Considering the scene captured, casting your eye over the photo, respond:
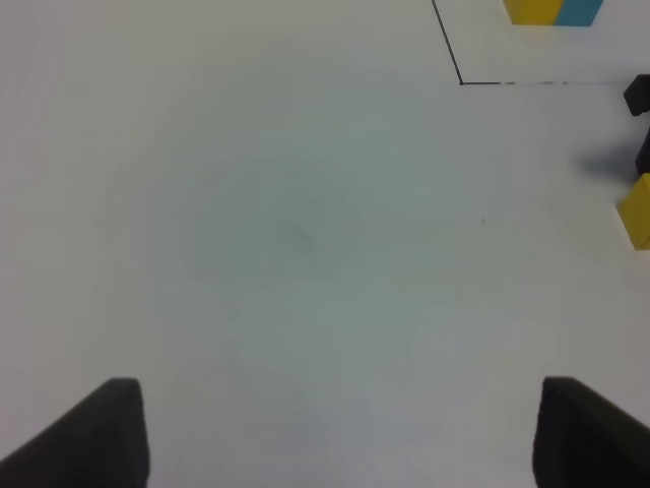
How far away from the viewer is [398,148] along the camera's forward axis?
475 mm

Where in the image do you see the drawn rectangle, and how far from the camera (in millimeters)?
(459,80), 523 millimeters

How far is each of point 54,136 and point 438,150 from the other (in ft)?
0.94

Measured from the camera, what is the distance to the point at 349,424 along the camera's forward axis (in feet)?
1.15

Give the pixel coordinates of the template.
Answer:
(554,11)

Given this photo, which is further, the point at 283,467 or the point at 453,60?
the point at 453,60

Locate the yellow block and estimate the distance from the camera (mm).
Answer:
(637, 212), 439 mm

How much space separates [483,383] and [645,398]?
9.7 cm

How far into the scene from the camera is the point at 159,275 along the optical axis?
0.40 metres

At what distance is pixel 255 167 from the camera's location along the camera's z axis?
45.4cm

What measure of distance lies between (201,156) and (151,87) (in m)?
0.08

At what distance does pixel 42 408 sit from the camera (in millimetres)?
343

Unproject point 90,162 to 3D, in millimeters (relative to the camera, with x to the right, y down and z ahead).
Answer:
(-167, -56, 446)

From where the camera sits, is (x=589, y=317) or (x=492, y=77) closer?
(x=589, y=317)

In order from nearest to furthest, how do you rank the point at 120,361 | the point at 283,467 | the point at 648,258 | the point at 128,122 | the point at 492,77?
the point at 283,467 < the point at 120,361 < the point at 648,258 < the point at 128,122 < the point at 492,77

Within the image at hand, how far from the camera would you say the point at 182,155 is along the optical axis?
0.46 metres

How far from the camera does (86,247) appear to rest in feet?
1.33

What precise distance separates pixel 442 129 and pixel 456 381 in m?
0.21

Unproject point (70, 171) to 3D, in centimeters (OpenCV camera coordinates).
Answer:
(-17.9, -4.9, 44.0)

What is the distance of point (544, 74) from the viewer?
1.749 ft
